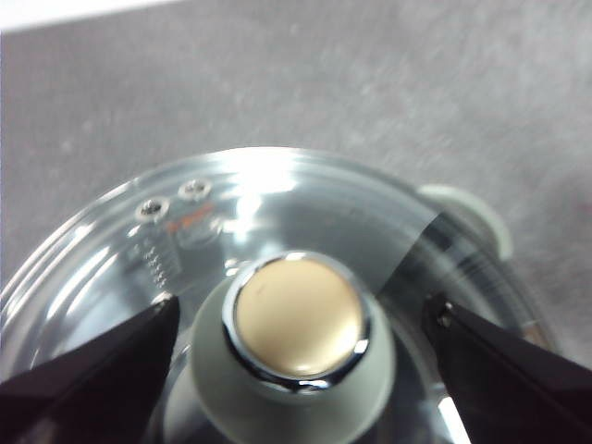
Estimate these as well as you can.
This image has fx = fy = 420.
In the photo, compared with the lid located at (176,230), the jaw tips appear lower.
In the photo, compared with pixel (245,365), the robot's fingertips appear higher.
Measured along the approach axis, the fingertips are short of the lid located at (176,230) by 3in.
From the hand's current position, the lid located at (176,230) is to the left.
